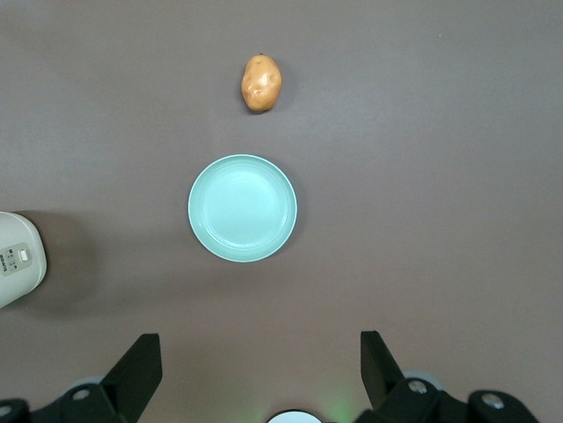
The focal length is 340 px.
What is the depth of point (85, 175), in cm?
62.6
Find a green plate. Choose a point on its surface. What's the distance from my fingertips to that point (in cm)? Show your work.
Where the fingertips would meet: pixel (264, 328), depth ≈ 15.5 cm
Green plate: pixel (243, 202), depth ≈ 63.2 cm
Ahead = object depth - fingertip depth = 63.2 - 15.5 = 47.7 cm
Right of the fingertips ≈ -6.9 cm
Down from the fingertips ≈ -7.2 cm
Distance = √(ahead² + right² + down²) = √(47.7² + (-6.9)² + (-7.2)²) = 48.7 cm
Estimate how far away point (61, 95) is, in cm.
60.4
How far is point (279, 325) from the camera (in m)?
0.676
